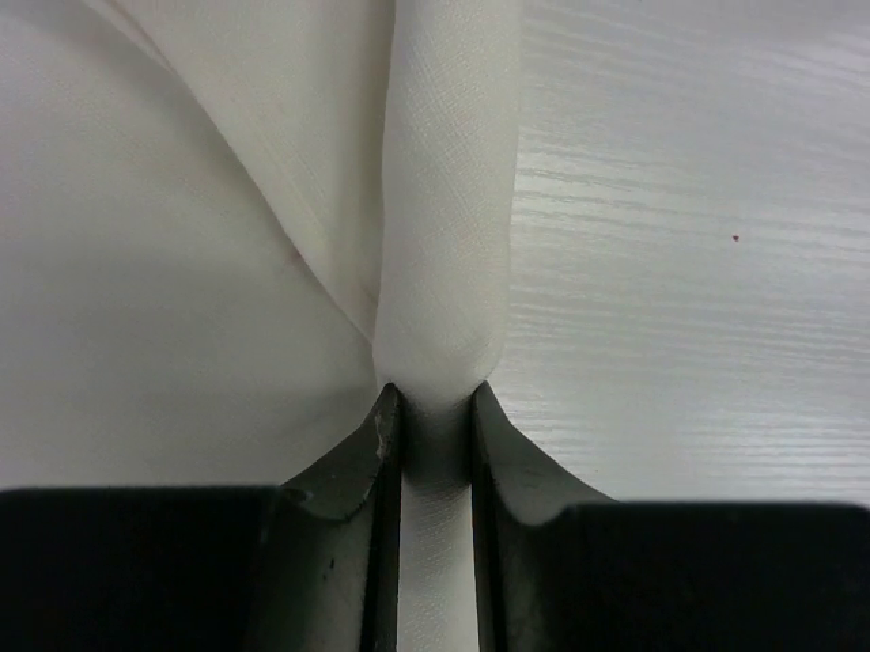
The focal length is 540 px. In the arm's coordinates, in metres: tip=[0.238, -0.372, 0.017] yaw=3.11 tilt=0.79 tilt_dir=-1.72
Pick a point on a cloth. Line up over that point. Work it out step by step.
Cloth: at (254, 190)
Spot straight below the gripper: (432, 387)
Offset right in the picture ≈ -0.049 m
Offset up in the picture ≈ 0.056 m
Picture right, in the arm's axes = (cos(yaw), sin(yaw)) = (cos(3.11), sin(3.11)) = (-1.000, 0.032)
Picture up, in the arm's axes = (-sin(yaw), cos(yaw)) = (-0.032, -1.000)
Move = offset right × picture right + offset up × picture up = -0.049 × (-1.000, 0.032) + 0.056 × (-0.032, -1.000) = (0.047, -0.058) m
New position = tip + move = (0.238, -0.372) + (0.047, -0.058) = (0.285, -0.430) m
Length of the move = √(0.047² + (-0.058)²) = 0.075 m
Lined up before the move (within 0.02 m)? 0.075 ≥ 0.02, so no
